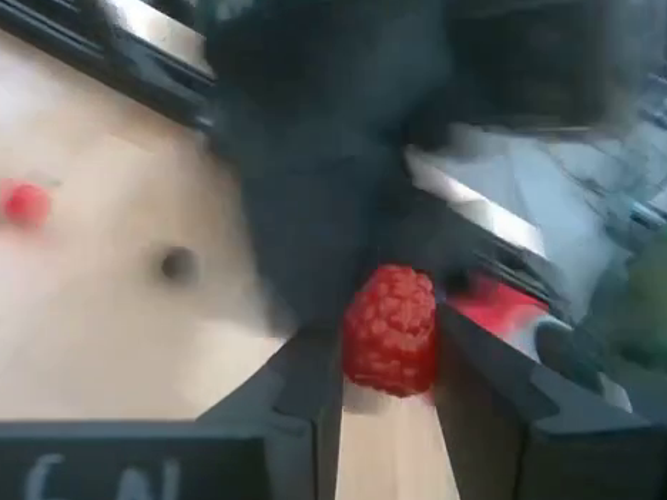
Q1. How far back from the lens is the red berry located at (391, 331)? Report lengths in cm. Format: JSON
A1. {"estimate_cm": 9.5}

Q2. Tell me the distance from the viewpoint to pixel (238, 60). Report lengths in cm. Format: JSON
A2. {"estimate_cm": 10.7}

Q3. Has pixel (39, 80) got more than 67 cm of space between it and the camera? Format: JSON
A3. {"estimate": false}

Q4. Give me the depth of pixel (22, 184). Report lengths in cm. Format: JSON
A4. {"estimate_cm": 29.0}

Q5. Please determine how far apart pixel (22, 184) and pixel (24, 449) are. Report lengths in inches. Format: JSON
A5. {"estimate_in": 12.4}

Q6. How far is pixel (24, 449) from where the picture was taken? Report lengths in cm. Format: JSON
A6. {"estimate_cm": 3.4}

